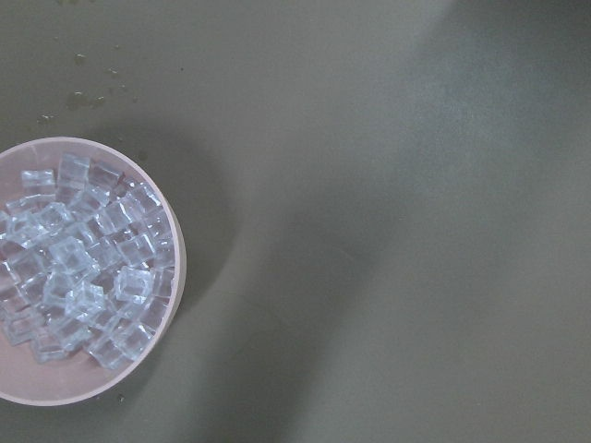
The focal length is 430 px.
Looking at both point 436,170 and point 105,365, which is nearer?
point 105,365

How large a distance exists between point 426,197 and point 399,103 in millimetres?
94

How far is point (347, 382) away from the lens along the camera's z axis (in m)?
0.379

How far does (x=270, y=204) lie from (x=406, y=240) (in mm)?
131

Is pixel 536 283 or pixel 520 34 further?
pixel 520 34

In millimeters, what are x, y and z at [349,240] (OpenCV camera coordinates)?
(49, 19, 395)

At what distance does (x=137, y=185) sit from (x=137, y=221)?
31 mm

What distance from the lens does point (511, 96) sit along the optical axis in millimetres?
401

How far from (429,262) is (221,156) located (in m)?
0.221

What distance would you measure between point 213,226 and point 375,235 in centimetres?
15.3

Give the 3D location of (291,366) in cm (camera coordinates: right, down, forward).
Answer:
(-0.5, 13.2, 38.5)

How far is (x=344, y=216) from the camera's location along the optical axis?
15.69 inches

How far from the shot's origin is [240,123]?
0.419 meters

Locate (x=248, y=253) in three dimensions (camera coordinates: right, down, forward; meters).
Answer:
(-0.045, 0.031, 0.401)

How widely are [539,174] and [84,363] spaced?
0.433 m

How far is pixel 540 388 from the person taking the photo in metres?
0.366

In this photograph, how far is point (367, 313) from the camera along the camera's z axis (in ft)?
1.265

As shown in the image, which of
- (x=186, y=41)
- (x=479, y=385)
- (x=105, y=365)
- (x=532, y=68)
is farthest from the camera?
(x=186, y=41)

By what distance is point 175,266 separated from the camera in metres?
0.307

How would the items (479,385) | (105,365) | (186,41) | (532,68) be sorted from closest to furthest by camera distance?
(105,365) → (479,385) → (532,68) → (186,41)

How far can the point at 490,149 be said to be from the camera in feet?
1.299

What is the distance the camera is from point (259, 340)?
390 mm
